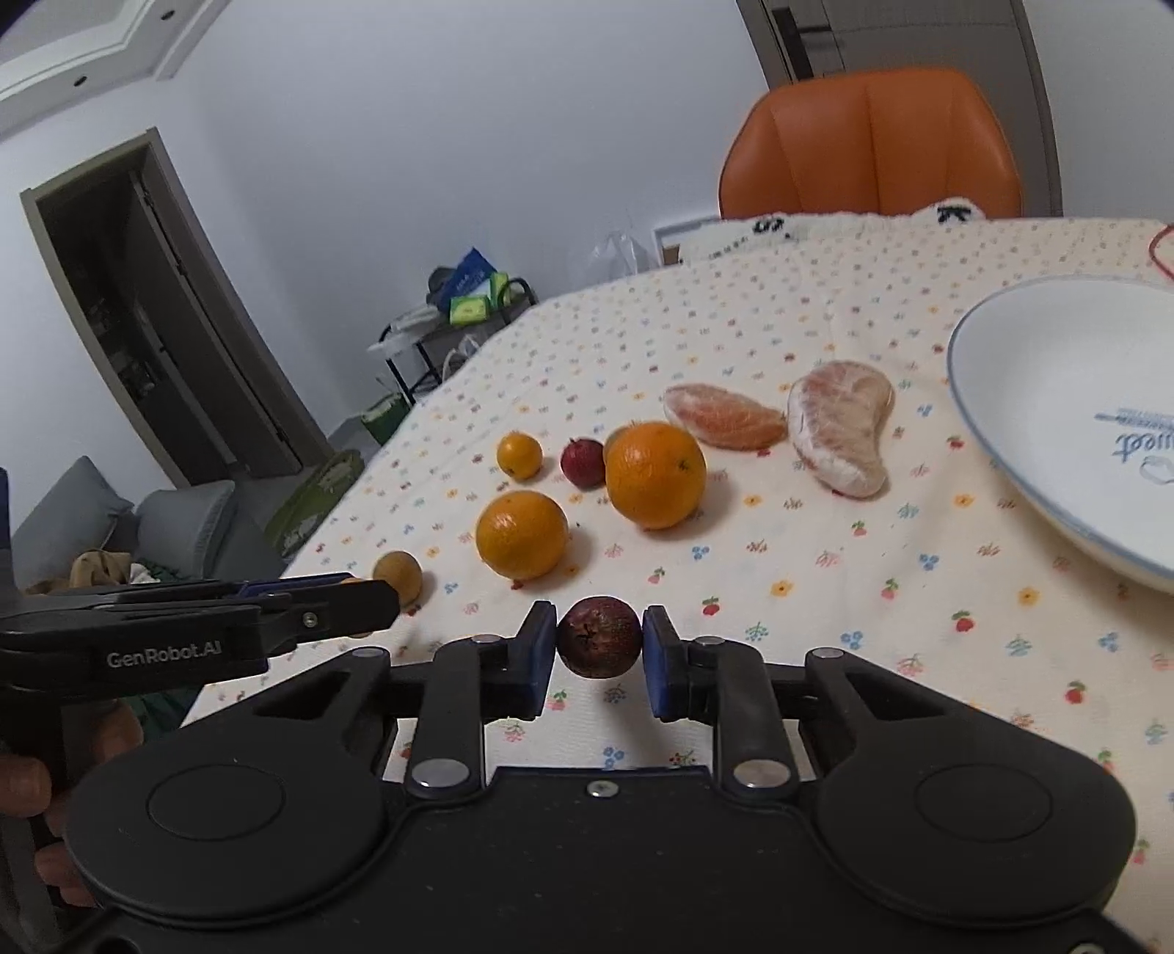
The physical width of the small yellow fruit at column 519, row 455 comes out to 26 millimetres.
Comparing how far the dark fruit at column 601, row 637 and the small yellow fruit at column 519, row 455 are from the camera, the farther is the small yellow fruit.
